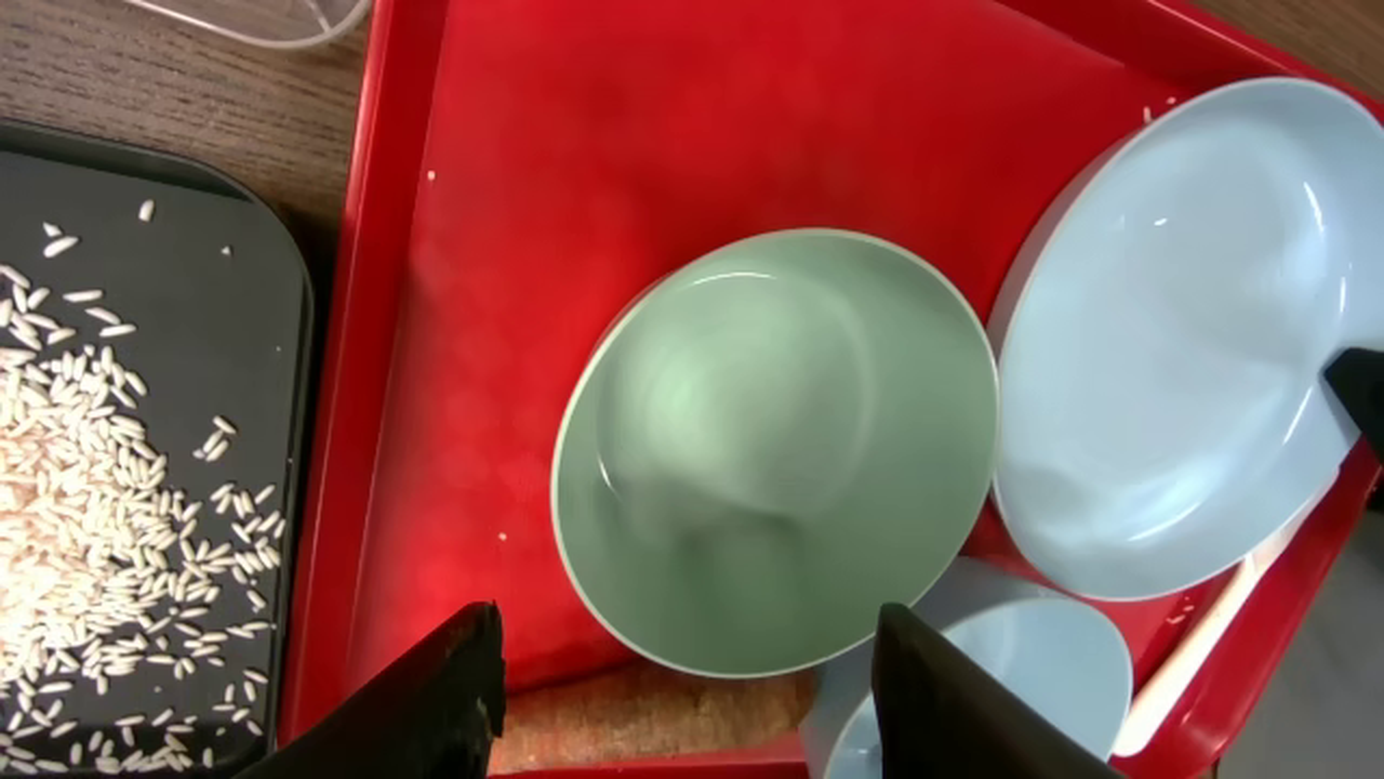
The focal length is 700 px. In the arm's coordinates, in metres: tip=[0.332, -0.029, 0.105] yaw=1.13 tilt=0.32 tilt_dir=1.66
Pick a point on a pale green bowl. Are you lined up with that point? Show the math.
Pale green bowl: at (775, 455)
Where the gripper would land: (586, 413)
Gap right in the picture ~ 0.061 m
Gap up in the picture ~ -0.024 m
Picture right, in the arm's axes = (cos(yaw), sin(yaw)) = (cos(1.13), sin(1.13)) = (0.427, 0.904)
Picture up, in the arm's axes = (-sin(yaw), cos(yaw)) = (-0.904, 0.427)
Move = gap right * picture right + gap up * picture up = 0.061 * (0.427, 0.904) + (-0.024) * (-0.904, 0.427) = (0.048, 0.045) m
Goal = tip + move = (0.332, -0.029) + (0.048, 0.045) = (0.380, 0.016) m
Length of the move = sqrt(0.048**2 + 0.045**2) = 0.066 m
Lined up (within 0.02 m)? 0.066 >= 0.02, so no
